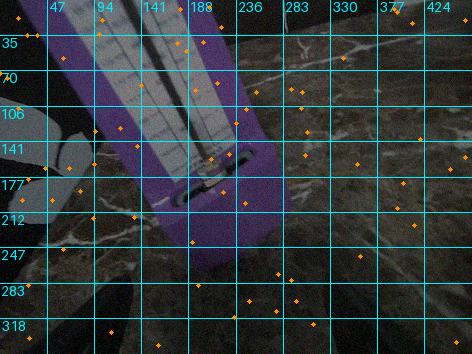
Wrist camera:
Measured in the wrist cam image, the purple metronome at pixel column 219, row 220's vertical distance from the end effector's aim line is 0.009 meters up.
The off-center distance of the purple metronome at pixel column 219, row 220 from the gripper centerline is 0.006 meters left.
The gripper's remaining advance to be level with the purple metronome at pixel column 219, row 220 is 0.033 meters.
